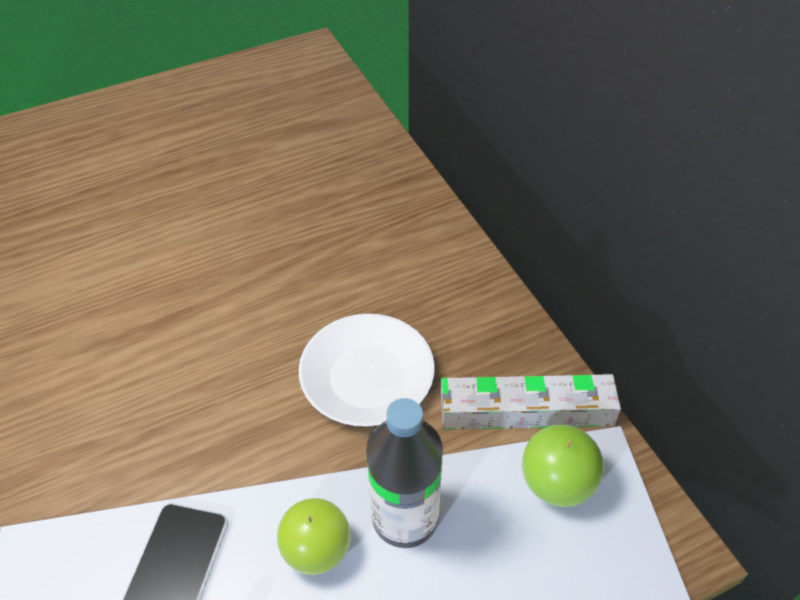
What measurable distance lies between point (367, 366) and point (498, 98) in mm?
541

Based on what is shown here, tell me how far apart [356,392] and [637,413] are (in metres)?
0.501

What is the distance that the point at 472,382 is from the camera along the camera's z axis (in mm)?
884

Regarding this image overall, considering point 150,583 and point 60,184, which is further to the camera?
point 60,184

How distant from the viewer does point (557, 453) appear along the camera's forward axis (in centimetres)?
78.5

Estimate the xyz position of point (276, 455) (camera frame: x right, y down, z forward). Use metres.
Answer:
(-0.133, 0.167, 0.871)

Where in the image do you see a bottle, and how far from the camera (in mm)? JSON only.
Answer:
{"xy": [404, 475], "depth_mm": 691}

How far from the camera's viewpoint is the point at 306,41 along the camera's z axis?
1.365 metres

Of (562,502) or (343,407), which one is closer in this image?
(562,502)

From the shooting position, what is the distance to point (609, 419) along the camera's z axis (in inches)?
34.60

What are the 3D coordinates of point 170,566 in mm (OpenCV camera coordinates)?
(-222, 258, 784)

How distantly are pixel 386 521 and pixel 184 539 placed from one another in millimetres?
206

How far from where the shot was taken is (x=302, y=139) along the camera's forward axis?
1204 millimetres

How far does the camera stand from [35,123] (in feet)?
4.044

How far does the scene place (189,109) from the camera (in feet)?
4.105

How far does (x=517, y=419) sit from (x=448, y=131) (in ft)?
2.457

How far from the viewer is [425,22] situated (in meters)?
1.408
